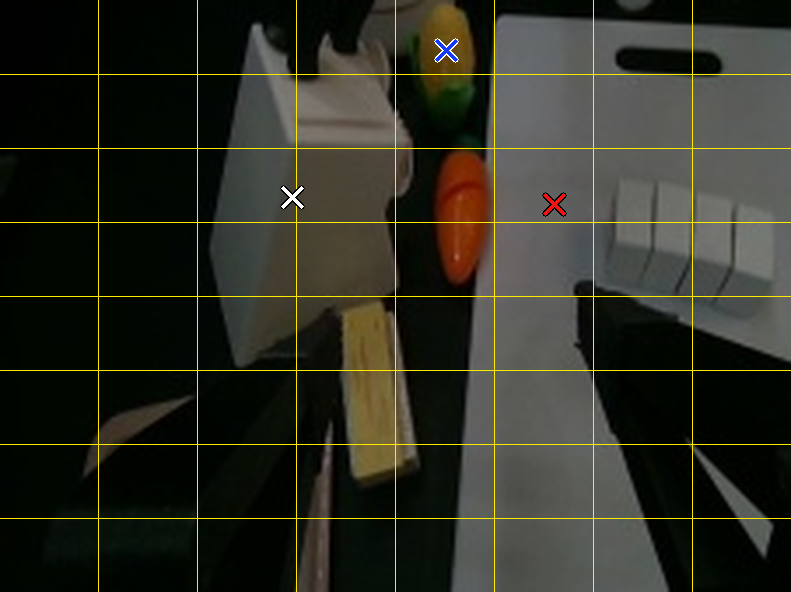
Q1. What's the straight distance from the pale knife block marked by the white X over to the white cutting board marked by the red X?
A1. ~7.2 inches

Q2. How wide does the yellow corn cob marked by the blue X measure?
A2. ~1.7 inches

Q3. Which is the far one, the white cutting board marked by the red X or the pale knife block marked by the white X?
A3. the white cutting board

